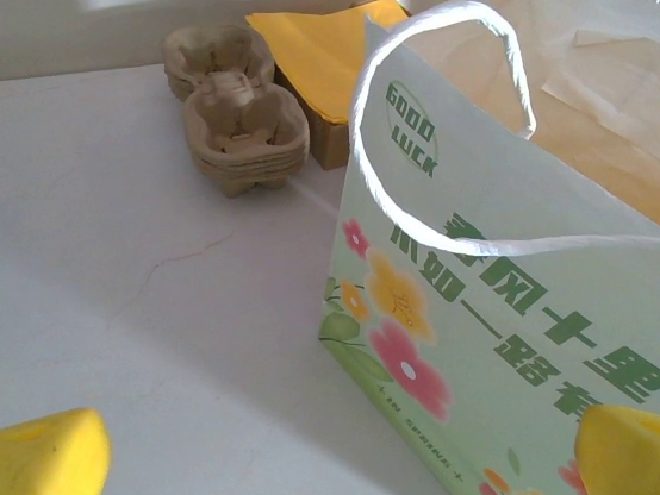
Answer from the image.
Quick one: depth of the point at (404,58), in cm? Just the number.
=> 15.8
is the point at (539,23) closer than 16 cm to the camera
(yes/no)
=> No.
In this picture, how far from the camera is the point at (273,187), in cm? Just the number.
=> 45.9
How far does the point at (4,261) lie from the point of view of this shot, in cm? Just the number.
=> 38.2
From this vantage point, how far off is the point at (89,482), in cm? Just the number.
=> 8.8
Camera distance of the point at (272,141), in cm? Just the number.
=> 45.9
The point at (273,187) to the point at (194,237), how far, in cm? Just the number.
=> 9.1
